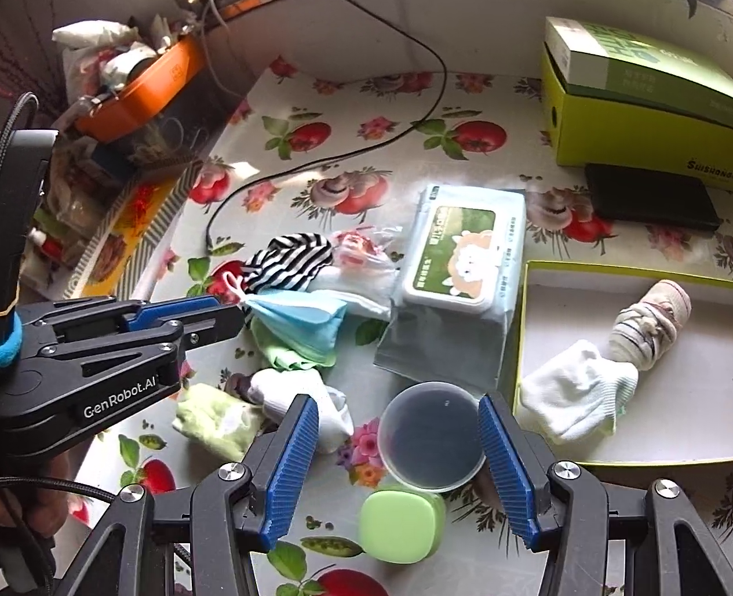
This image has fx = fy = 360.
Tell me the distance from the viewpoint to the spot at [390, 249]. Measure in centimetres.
34.9 centimetres
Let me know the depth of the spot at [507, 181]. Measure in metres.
0.347 metres
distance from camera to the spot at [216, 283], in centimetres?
40.8 centimetres
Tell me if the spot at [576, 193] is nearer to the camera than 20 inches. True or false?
true
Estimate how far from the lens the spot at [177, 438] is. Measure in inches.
13.0 inches
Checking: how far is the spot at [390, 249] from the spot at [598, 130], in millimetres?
254 millimetres
